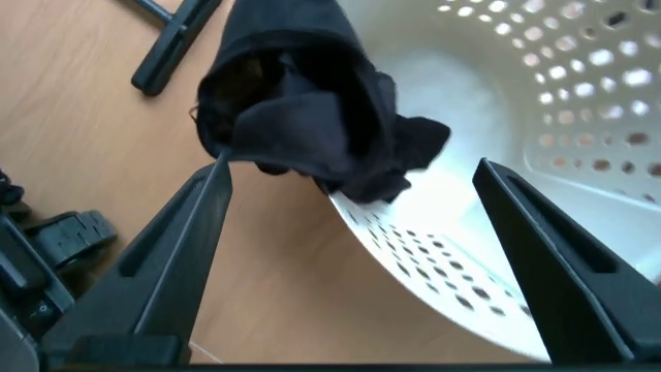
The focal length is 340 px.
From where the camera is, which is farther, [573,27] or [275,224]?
[275,224]

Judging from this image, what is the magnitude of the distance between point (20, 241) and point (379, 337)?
54.8 centimetres

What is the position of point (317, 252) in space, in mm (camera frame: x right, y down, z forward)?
(-21, 112, 561)

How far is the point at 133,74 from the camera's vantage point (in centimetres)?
49.8

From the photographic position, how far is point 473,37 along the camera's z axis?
0.493 m

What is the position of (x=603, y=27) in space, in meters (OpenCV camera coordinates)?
(0.298, -0.172, 0.364)

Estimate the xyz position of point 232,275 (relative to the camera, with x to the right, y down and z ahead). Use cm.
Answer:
(-16.4, 15.1, 56.3)

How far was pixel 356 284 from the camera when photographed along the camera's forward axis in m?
0.570

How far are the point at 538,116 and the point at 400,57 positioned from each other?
218 mm

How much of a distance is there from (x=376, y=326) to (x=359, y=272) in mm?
103

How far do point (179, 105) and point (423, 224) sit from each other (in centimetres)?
42.5

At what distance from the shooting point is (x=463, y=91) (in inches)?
20.90

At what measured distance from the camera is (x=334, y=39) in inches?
8.89

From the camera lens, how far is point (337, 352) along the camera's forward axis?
58.4cm

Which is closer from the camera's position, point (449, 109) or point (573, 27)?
point (573, 27)

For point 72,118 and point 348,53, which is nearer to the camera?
point 348,53

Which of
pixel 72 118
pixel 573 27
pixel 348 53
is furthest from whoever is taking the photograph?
pixel 72 118

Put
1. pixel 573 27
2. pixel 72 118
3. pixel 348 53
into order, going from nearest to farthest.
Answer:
pixel 348 53
pixel 573 27
pixel 72 118

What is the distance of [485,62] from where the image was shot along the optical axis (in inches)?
19.88

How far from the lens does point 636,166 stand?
355 millimetres

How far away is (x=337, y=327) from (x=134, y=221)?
0.384m

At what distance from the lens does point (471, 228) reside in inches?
18.99

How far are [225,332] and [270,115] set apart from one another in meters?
0.475
